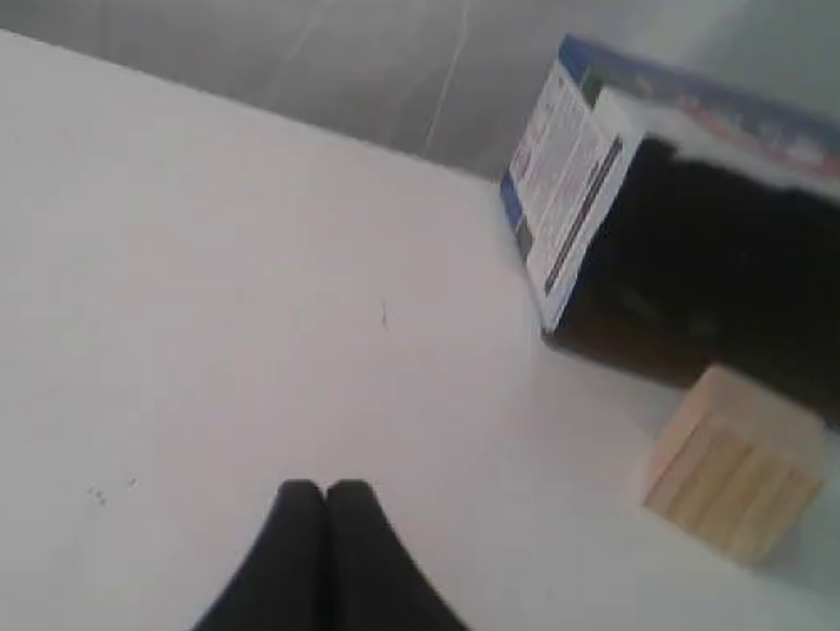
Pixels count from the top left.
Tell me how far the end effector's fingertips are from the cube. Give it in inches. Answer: about 14.0 in
